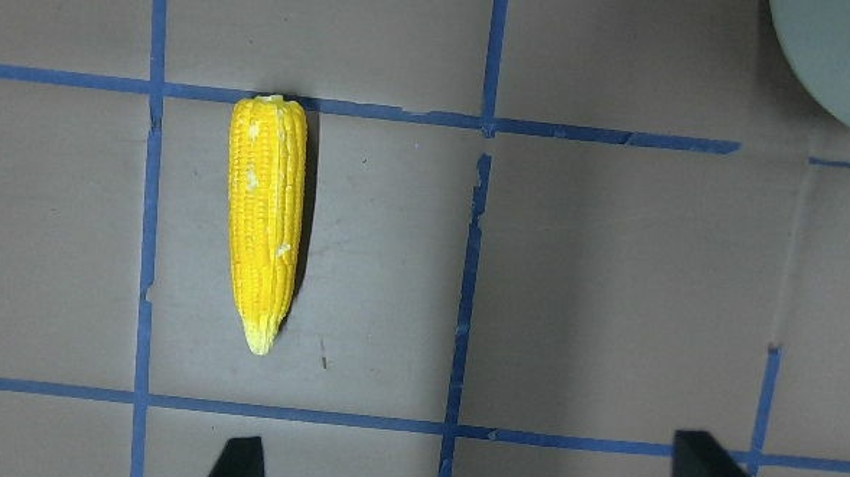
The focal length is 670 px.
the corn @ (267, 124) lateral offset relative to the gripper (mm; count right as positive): -108
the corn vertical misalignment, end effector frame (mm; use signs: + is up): 84
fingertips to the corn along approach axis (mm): 293
